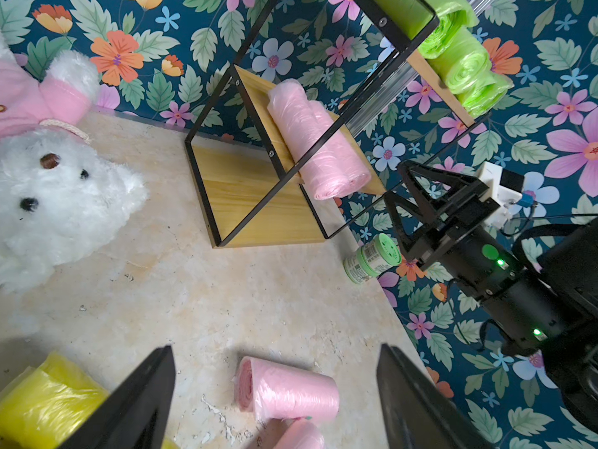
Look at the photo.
**Across the image, toward the pink roll at (x=279, y=391), which way does the green roll at (x=464, y=61) need to go? Left or right?**
Left.

**The green roll at (x=464, y=61) won't move. To reach it, does the pink roll at (x=279, y=391) go up or down in the image?**
Up.

